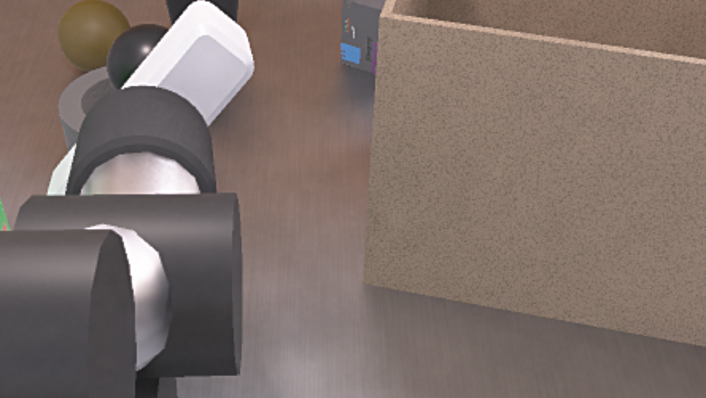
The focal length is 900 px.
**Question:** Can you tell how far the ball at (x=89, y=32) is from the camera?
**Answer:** around 80.9 cm

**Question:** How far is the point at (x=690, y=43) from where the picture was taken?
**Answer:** around 69.1 cm

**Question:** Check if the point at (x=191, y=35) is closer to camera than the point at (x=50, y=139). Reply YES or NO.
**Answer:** YES

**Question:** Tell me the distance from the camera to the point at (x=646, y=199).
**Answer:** around 55.5 cm

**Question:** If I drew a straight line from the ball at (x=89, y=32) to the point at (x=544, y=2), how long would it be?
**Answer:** around 40.0 cm

